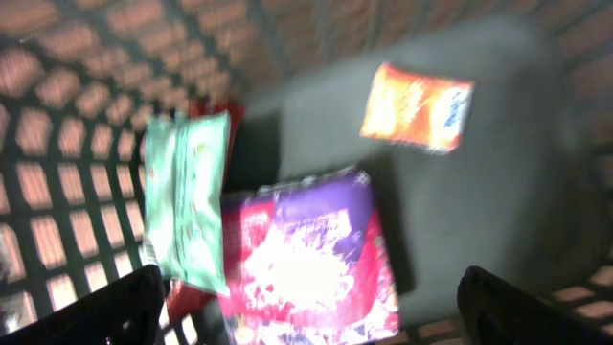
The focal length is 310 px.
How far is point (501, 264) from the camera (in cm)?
25.7
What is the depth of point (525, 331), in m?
0.068
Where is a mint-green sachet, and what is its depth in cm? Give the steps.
Location: (186, 143)
Endpoints: (186, 282), (187, 120)
Size in the image = sqrt((187 - 186)^2 + (282 - 120)^2) = 162 px
Actual size: about 12.3 cm
Distance from the camera = focal length * actual size / size in the image = 310 * 12.3 / 162 = 23.5 cm
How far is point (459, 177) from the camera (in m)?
0.261
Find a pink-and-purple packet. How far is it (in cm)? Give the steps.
Location: (309, 278)
Endpoints: (228, 286), (386, 249)
Size in the image = sqrt((386 - 228)^2 + (286 - 249)^2) = 162 px
Actual size: about 11.9 cm
Distance from the camera = focal length * actual size / size in the image = 310 * 11.9 / 162 = 22.8 cm
